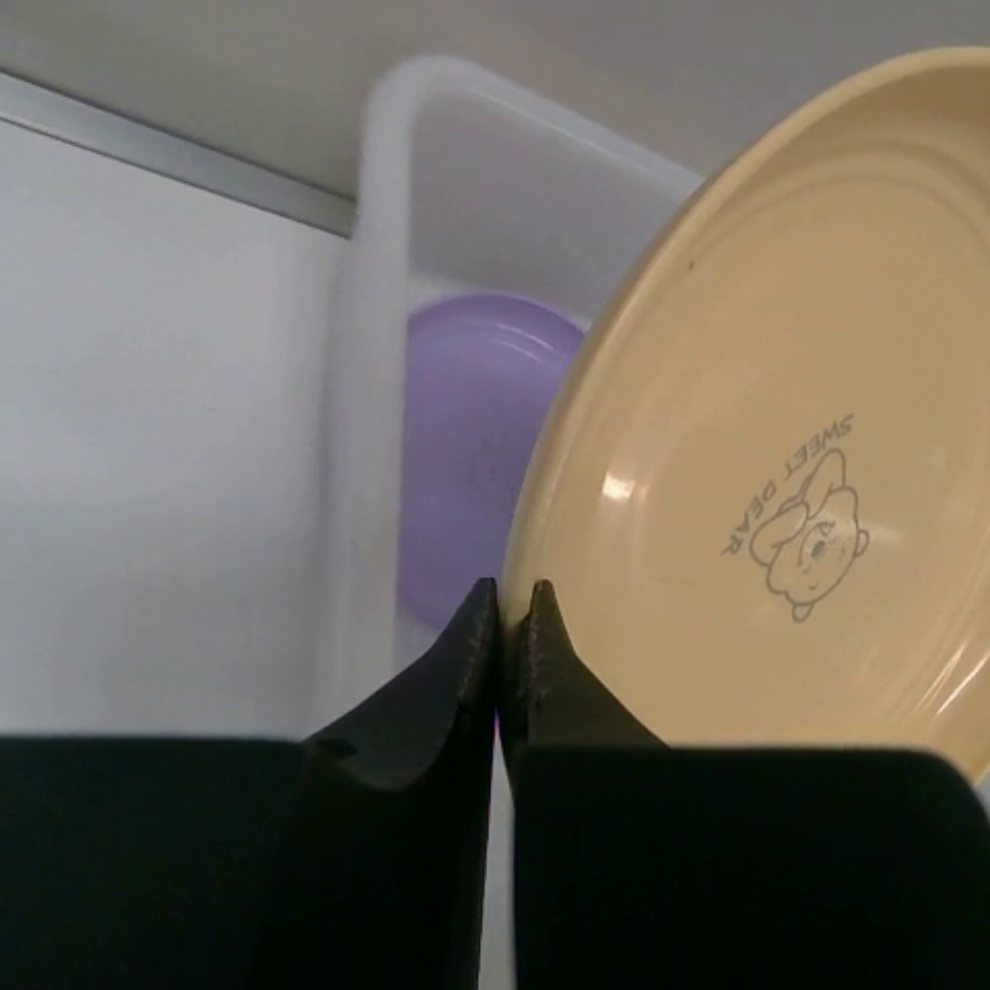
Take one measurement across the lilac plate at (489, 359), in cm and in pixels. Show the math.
Physical size: about 17.6 cm
Edge pixels: (401, 599), (507, 295)
Apparent size = sqrt((507 - 401)^2 + (599 - 295)^2) = 322 px
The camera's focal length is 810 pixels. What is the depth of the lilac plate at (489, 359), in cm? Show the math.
Depth = focal length * physical size / apparent size = 810 * 17.6 / 322 = 44.3 cm
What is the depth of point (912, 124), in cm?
15.7
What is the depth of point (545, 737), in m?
0.079
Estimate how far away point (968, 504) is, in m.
0.225
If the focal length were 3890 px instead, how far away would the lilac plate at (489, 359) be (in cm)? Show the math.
Depth = focal length * physical size / apparent size = 3890 * 17.6 / 322 = 212.6 cm
